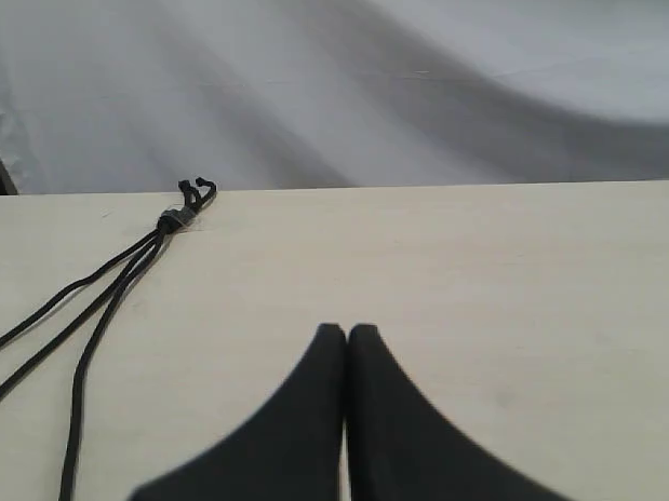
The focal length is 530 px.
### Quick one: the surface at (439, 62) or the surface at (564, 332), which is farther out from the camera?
I'd go with the surface at (439, 62).

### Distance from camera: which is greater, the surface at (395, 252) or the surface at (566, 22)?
That's the surface at (566, 22).

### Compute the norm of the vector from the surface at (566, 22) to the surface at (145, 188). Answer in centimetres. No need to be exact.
It's about 92cm.

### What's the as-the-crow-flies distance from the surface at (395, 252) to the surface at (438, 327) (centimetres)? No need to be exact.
14cm

